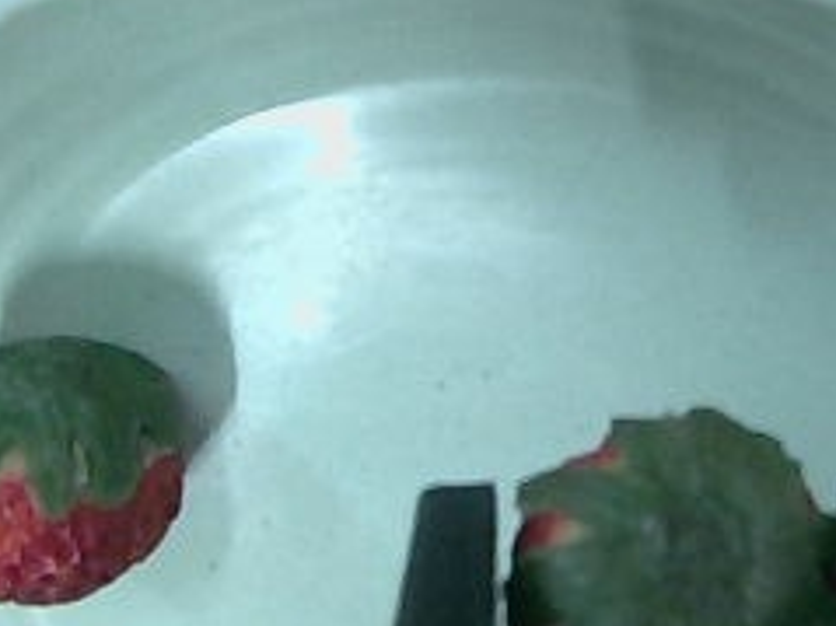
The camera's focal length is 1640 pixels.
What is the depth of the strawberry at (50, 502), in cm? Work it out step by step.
True span ≈ 3.1 cm
Edges: (50, 337), (50, 603)
Span in the image = 603 − 337 = 266 px
Distance = focal length × true span / span in the image = 1640 × 3.1 / 266 = 19.1 cm
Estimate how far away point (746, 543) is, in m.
0.14
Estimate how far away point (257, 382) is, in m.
0.21
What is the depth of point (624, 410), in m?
0.20
